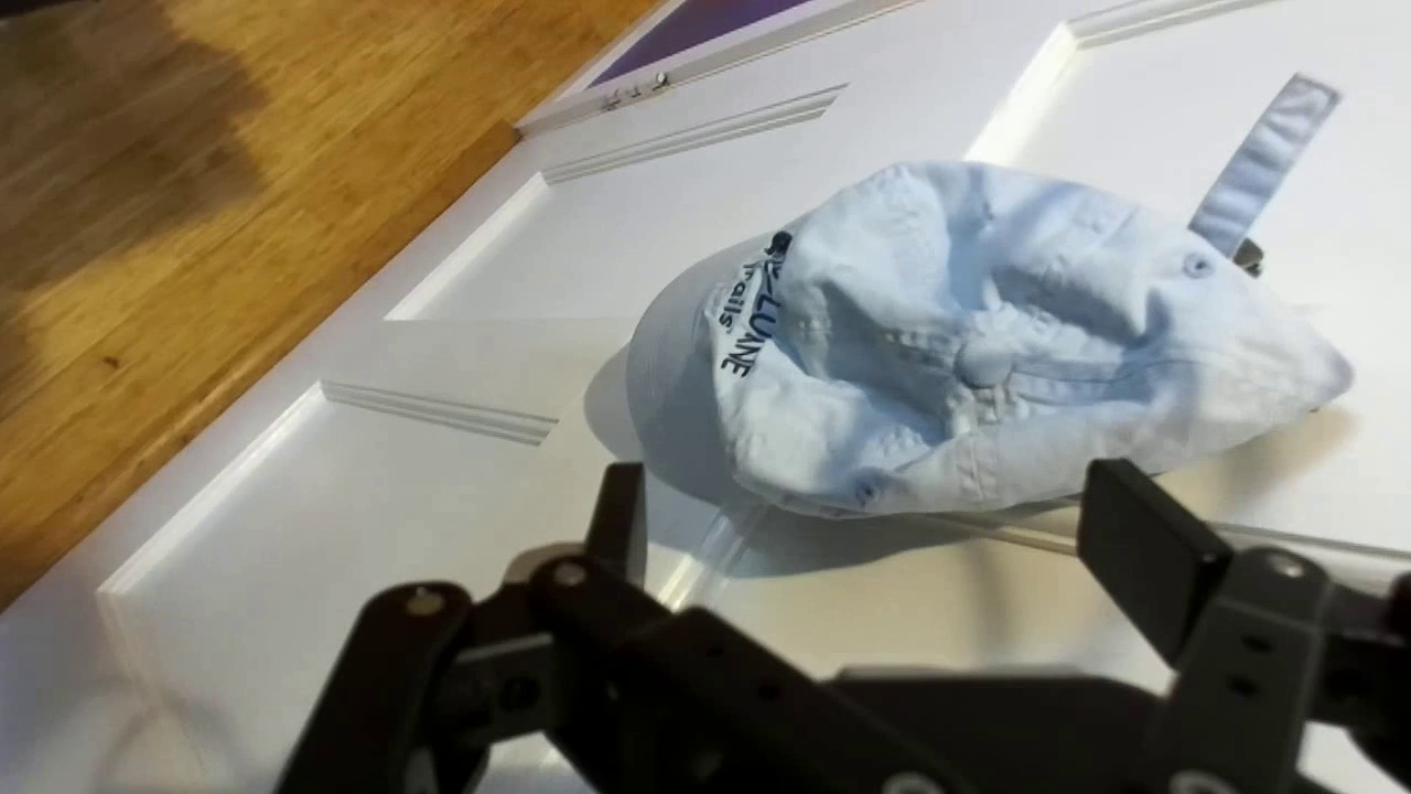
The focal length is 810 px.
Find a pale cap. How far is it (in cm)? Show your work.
Location: (970, 342)
Edges: (710, 353), (1298, 314)
Apparent span = √((1298 − 710)² + (353 − 314)²) = 589 px
True span ≈ 19.1 cm
Distance = focal length × true span ÷ apparent span = 810 × 19.1 ÷ 589 = 26.3 cm
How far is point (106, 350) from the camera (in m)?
0.948
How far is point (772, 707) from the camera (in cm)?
8.3
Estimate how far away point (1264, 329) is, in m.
0.224
